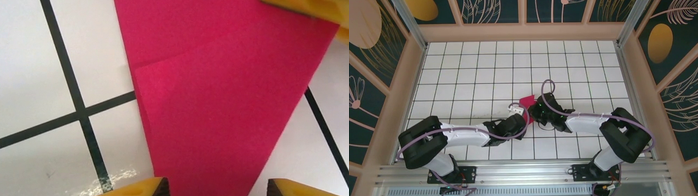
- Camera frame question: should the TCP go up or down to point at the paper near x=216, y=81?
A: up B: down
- A: up
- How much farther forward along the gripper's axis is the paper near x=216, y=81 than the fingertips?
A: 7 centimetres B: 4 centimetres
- B: 4 centimetres
